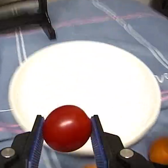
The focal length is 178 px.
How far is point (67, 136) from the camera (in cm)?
10.1
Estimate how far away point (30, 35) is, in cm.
50.2
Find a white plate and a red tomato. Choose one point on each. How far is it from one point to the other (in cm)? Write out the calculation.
White plate: pixel (86, 76), depth ~ 34.4 cm
Red tomato: pixel (66, 128), depth ~ 10.2 cm
Offset across the image ~ 4.8 cm
Depth offset = 34.4 - 10.2 = 24.2 cm
Distance = sqrt(offset across the image**2 + depth offset**2) = sqrt(4.8**2 + 24.2**2) = 24.7 cm
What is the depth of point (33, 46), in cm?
45.1
